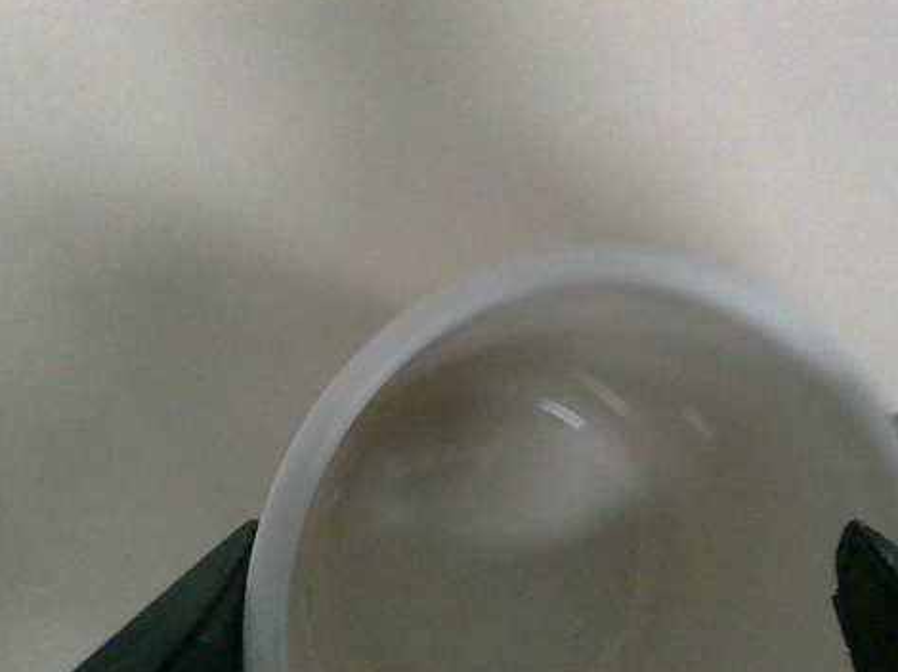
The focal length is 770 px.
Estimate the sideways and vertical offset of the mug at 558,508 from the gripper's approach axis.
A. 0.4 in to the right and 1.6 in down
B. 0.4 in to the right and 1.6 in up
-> A
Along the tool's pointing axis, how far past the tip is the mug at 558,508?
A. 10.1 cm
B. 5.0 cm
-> B
